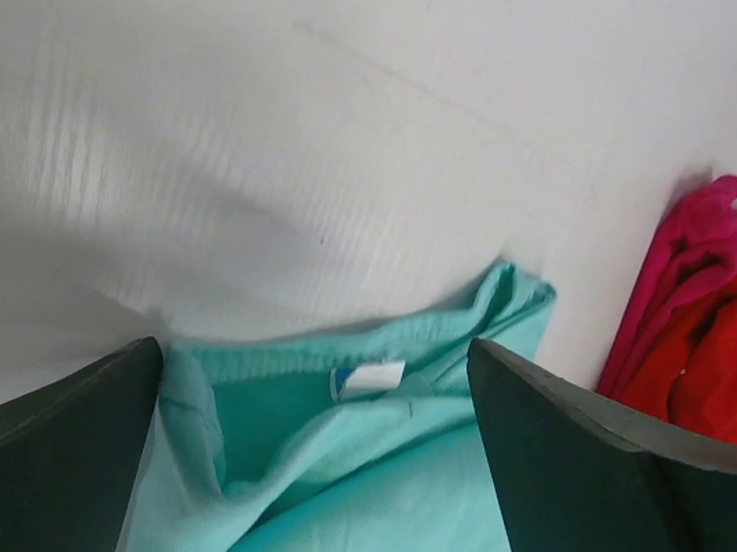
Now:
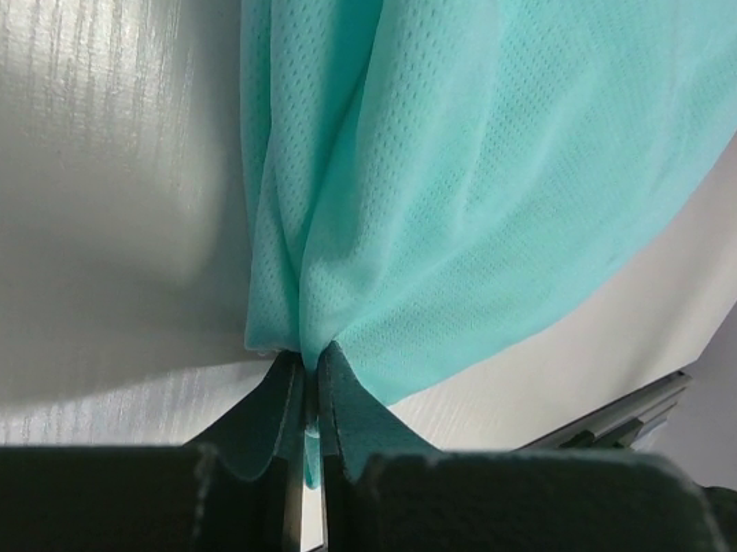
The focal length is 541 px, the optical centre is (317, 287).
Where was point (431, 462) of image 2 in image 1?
on the gripper
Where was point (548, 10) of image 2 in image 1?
out of view
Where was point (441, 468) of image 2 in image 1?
on the gripper
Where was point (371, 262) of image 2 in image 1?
out of view
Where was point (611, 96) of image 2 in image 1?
out of view
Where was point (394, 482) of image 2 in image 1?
on the gripper
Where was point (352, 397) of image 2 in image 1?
on the gripper
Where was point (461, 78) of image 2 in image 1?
out of view
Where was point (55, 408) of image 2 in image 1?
out of view
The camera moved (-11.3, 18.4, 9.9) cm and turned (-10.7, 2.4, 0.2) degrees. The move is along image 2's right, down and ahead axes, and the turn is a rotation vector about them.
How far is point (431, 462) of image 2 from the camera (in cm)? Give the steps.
Same point in image 1: it moves with the camera, so can't triangulate
Depth by eye ≈ 3.3 cm
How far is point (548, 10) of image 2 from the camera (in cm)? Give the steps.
Same point in image 1: out of view, so can't triangulate
Depth by eye ≈ 13.5 cm
